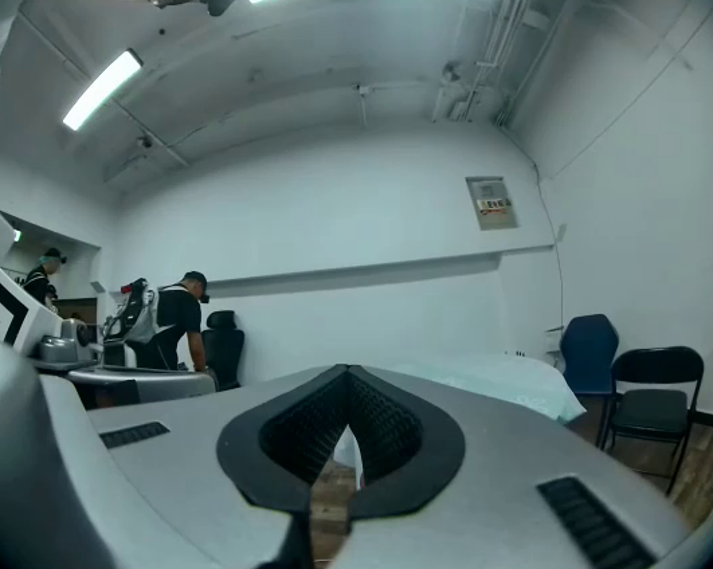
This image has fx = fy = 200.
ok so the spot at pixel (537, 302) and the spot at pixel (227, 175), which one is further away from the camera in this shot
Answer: The spot at pixel (227, 175)
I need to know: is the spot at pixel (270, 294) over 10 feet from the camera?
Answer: No
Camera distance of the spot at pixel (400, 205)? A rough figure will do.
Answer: 5 feet
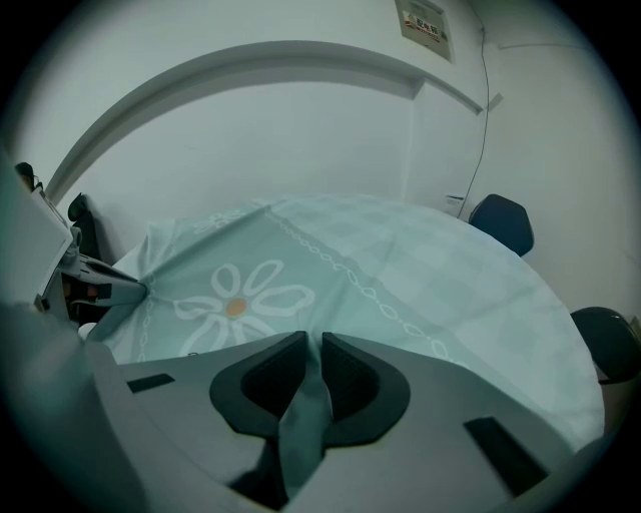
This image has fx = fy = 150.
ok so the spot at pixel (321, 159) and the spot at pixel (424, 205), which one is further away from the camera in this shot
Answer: The spot at pixel (424, 205)
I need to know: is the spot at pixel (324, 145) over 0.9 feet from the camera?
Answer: Yes
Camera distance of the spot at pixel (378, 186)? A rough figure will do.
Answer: 3 feet
